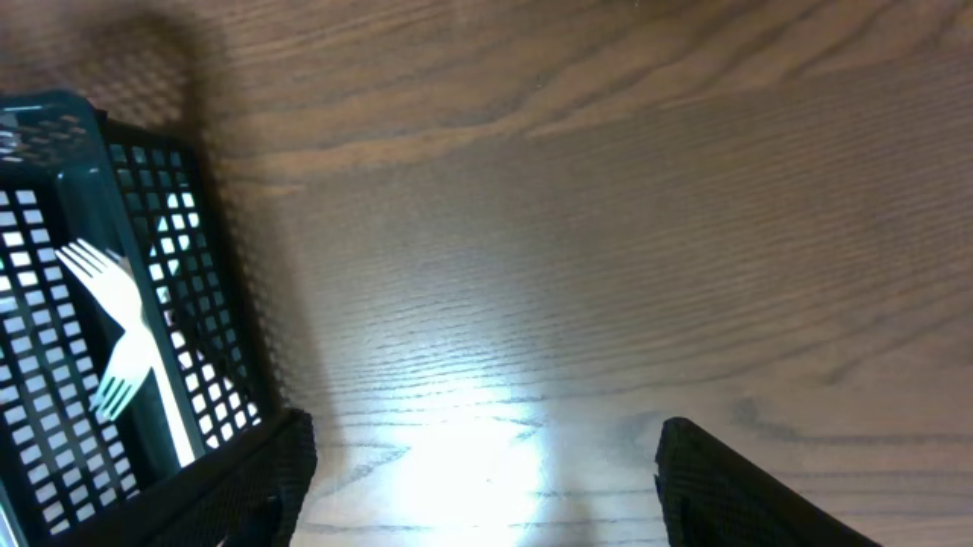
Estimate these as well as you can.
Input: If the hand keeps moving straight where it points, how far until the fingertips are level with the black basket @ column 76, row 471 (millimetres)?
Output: approximately 149 millimetres
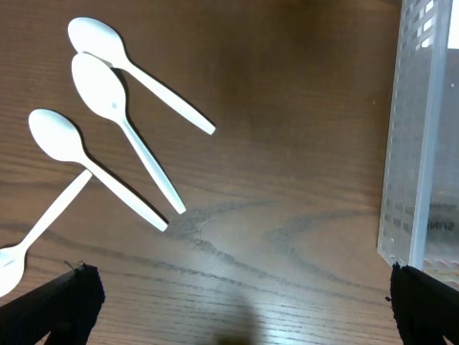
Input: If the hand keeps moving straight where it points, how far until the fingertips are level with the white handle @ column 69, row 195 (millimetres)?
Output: approximately 184 millimetres
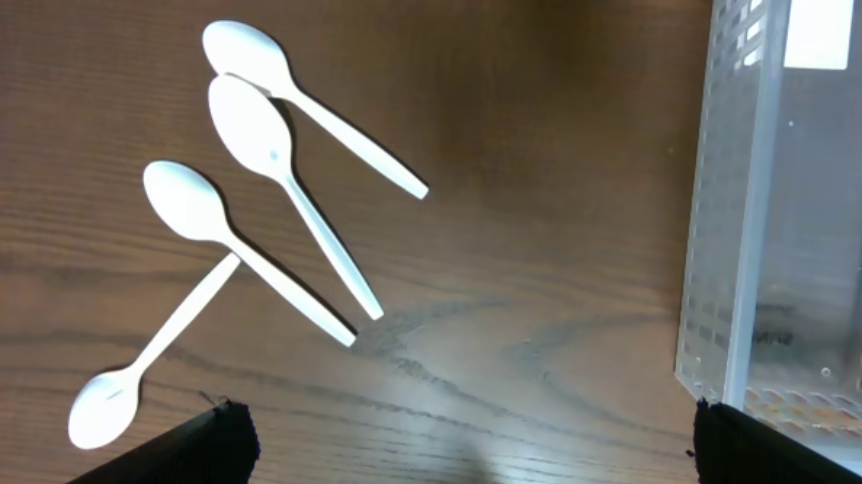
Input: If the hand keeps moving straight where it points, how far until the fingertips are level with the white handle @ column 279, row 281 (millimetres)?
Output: approximately 185 millimetres
